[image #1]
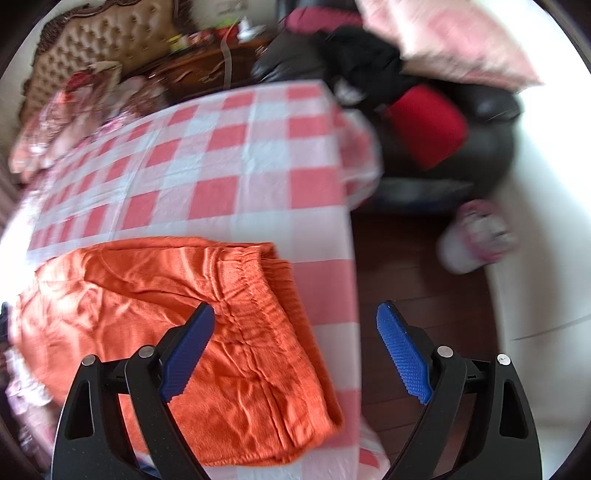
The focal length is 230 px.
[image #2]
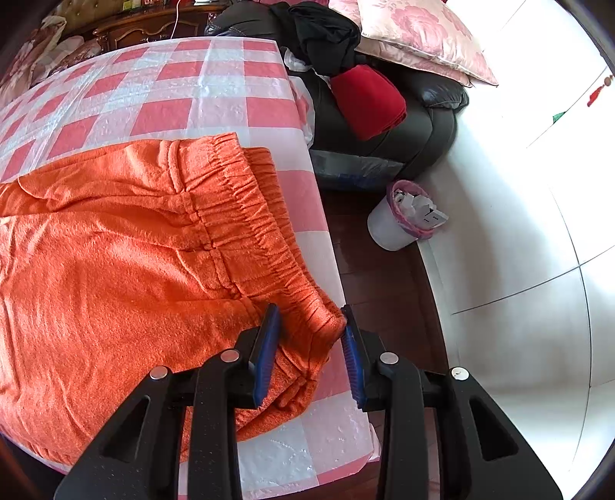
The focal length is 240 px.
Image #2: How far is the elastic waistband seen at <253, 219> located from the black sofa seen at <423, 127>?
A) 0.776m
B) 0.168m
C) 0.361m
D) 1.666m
A
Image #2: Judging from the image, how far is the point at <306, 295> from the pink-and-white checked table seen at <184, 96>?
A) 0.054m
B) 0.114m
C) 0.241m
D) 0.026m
C
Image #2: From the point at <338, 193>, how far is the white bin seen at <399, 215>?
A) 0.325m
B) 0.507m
A
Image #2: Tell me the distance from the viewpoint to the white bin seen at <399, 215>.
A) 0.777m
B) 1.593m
A
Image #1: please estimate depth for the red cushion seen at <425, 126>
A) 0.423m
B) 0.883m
A
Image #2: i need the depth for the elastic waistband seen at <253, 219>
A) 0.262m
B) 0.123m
B
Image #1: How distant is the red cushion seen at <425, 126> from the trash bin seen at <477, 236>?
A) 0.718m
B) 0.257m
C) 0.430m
C
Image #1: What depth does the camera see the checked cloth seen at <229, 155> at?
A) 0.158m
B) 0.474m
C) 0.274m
C
